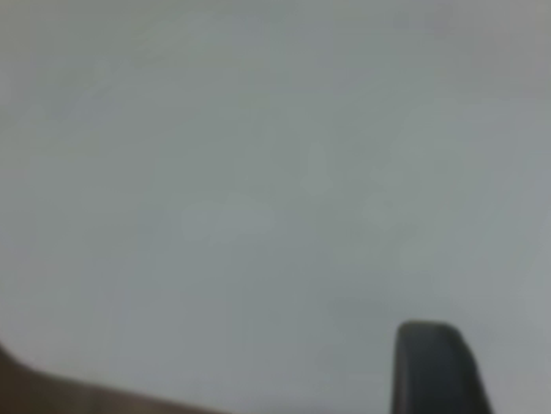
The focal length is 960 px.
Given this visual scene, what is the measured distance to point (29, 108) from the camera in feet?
1.450

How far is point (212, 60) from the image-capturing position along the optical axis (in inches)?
17.76

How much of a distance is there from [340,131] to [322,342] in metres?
0.097

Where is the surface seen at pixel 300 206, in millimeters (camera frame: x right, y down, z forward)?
(12, 0, 440)

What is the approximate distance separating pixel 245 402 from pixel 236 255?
6.4 cm

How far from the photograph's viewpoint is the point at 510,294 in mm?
438

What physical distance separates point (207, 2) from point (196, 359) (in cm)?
16.8

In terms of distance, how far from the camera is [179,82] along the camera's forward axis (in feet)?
1.470

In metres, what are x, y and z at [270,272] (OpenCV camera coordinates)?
(-0.002, 0.029, 0.433)

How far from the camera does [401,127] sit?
1.476 ft

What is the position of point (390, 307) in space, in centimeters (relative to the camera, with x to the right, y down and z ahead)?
(5.1, 4.4, 43.4)

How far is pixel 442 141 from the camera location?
0.450m

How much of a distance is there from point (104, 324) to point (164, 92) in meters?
0.111

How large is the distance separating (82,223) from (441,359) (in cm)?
33.7

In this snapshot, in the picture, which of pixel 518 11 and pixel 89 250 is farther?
pixel 518 11

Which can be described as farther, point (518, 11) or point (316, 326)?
point (518, 11)

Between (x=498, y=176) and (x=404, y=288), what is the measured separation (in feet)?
0.224

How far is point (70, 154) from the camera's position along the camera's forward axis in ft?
1.439

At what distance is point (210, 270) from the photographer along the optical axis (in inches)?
17.01

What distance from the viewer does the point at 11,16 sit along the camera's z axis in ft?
1.476
